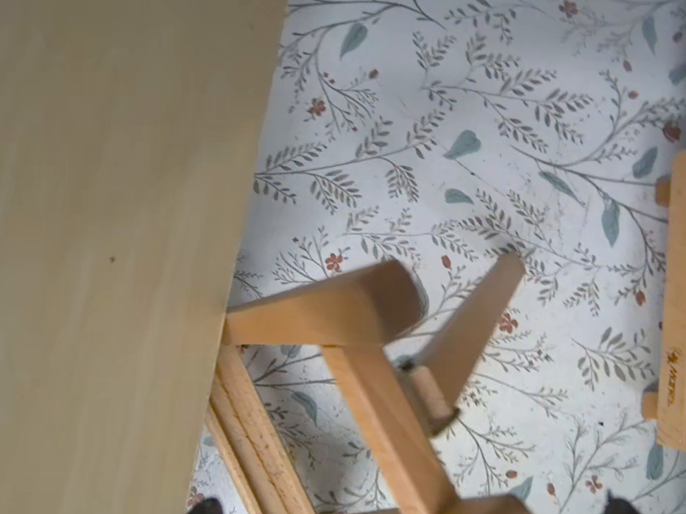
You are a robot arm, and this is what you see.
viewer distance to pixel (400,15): 39.7cm.
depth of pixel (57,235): 16.2cm.
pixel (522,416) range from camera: 36.0cm.
